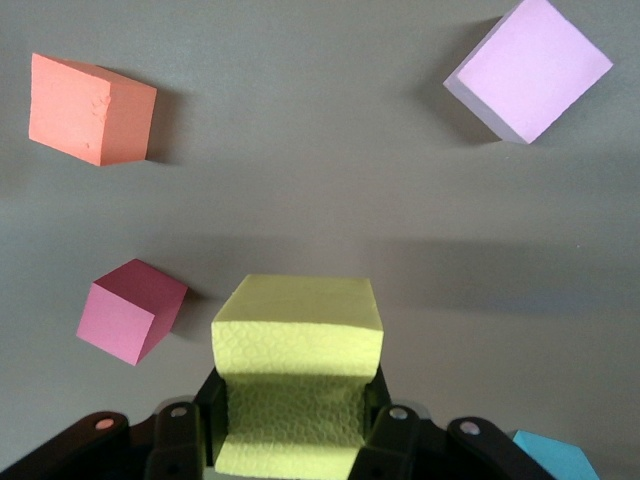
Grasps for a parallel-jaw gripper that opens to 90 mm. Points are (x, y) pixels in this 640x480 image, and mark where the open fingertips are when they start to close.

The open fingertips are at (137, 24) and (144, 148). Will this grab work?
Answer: No

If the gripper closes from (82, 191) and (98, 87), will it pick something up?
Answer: No

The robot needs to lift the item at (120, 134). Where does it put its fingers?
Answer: [[99, 51], [99, 167]]

